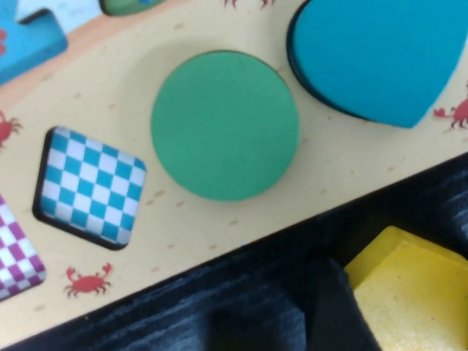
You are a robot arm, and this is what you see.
The estimated distance from the green disc near (224,124) to the blue heart near (380,51) is 0.037 m.
The green disc has a width of 0.033 m.
Measured from the camera, the green disc is 0.098 m away.
The blue heart appears at a camera distance of 0.095 m.
